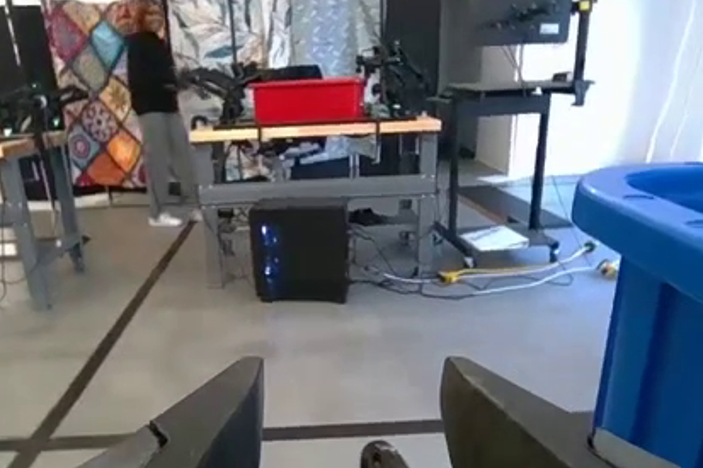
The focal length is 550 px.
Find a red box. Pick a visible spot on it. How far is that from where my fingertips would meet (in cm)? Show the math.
Where the fingertips would meet: pixel (355, 386), depth: about 11.0 cm
Red box: pixel (324, 99), depth: about 265.3 cm
Forward = object depth - fingertip depth = 265.3 - 11.0 = 254.3 cm
Right of the fingertips: about 8.4 cm
Down from the fingertips: about -93.8 cm
Straight-line distance = sqrt(forward^2 + right^2 + down^2) = sqrt(254.3^2 + 8.4^2 + (-93.8)^2) = 271.2 cm
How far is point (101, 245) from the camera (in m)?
3.796
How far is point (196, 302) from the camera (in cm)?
282.1
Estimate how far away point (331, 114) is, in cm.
267.4
